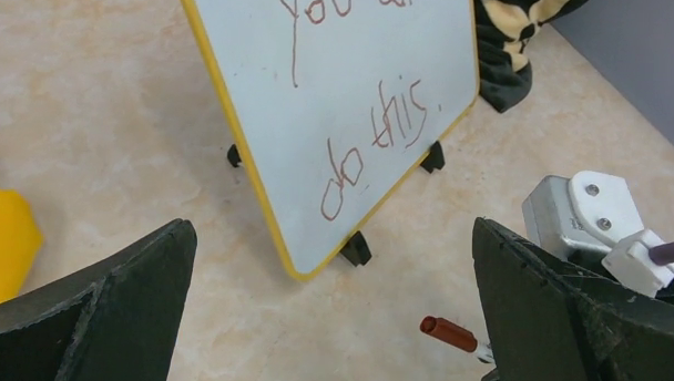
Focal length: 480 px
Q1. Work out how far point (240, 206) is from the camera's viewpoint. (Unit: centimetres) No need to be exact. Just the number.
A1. 44

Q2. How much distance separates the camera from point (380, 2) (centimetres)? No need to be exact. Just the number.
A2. 39

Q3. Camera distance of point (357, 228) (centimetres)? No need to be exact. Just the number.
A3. 43

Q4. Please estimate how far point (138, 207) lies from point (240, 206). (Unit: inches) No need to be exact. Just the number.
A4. 3

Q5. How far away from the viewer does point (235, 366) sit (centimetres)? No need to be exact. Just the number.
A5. 37

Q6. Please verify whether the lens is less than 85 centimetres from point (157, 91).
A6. yes

